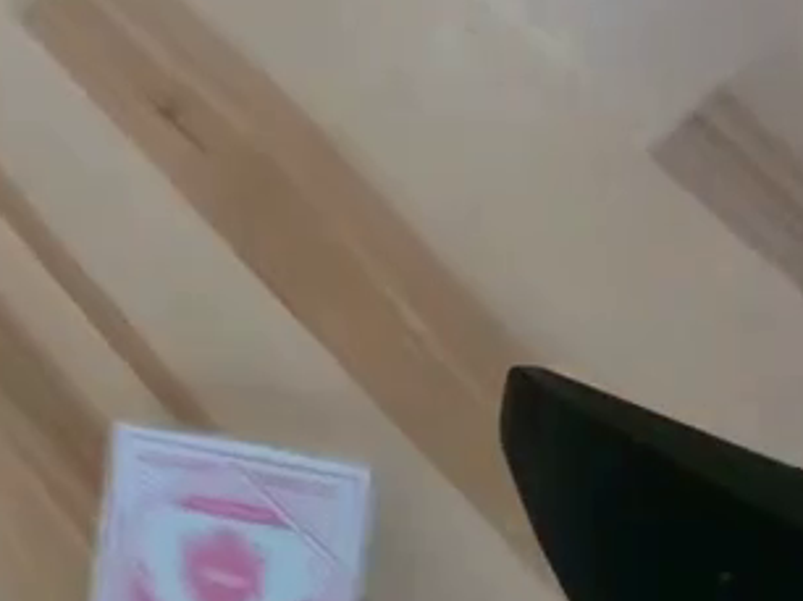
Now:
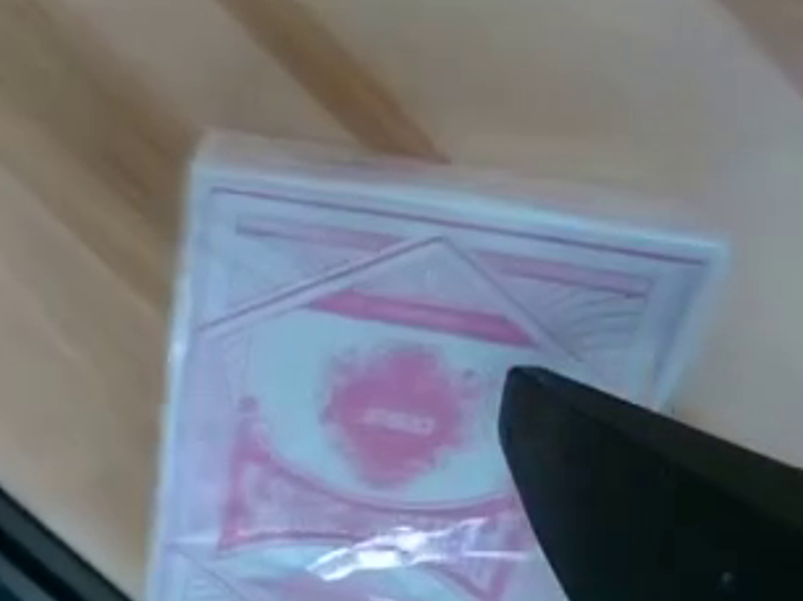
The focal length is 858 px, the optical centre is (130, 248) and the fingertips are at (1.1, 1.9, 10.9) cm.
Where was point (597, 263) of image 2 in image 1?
[310, 479]
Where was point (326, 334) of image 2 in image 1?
[181, 521]
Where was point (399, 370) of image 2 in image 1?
[221, 544]
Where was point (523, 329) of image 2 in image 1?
[281, 517]
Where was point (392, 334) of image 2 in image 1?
[215, 521]
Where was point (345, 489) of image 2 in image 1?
out of view
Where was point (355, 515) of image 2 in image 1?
out of view
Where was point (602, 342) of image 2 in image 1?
[320, 526]
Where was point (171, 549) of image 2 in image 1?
out of view
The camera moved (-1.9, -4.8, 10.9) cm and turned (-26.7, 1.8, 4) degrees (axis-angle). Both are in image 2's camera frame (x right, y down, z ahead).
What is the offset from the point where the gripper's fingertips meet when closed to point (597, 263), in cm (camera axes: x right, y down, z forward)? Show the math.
Match in image 1: (310, 479)
Lens distortion: small
Corrected for the turn = (310, 479) rotated by (26.7, -1.8, -4) degrees = (281, 59)
Disparity in x = 281 - 597 = -316 px
Pixels from centre = 281 - 130 = 151 px
Depth = (focal length * move right - pixels from centre * move ahead) / disparity = (858 * (-1.9) - 151 * 10.9) / (-316) = (-1630.2 - 1645.9) / (-316) = -3276.1 / (-316) = 10.4 cm
Right of the camera = (x - centre x) * depth / focal length = (597 - 130) * 10.4 / 858 = 5.7 cm
Down from the camera = (y - centre y) * depth / focal length = (263 - 248) * 10.4 / 858 = 0.2 cm
From the fingertips = (right, down, depth) - fingertips = (5.7, 0.2, 10.4) - (1.1, 1.9, 10.9) = (4.6, -1.7, -0.5) cm
Between the fingers? maybe
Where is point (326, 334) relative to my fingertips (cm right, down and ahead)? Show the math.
Match in image 1: (181, 521)
Lens distortion: small
Corrected for the turn = (181, 521) rotated by (26.7, -1.8, -4) degrees = (157, 108)
Disparity in y = 108 - 334 = -226 px
Pixels from centre = 108 - 248 = -140 px
Depth = (focal length * move down - pixels from centre * move ahead) / disparity = (858 * (-4.8) - (-140) * 10.9) / (-226) = (-4118.4 - (-1526)) / (-226) = -2592.4 / (-226) = 11.5 cm
Right of the camera = (x - centre x) * depth / focal length = (326 - 130) * 11.5 / 858 = 2.6 cm
Down from the camera = (y - centre y) * depth / focal length = (334 - 248) * 11.5 / 858 = 1.2 cm
From the fingertips = (right, down, depth) - fingertips = (2.6, 1.2, 11.5) - (1.1, 1.9, 10.9) = (1.5, -0.7, 0.6) cm
Between the fingers? maybe
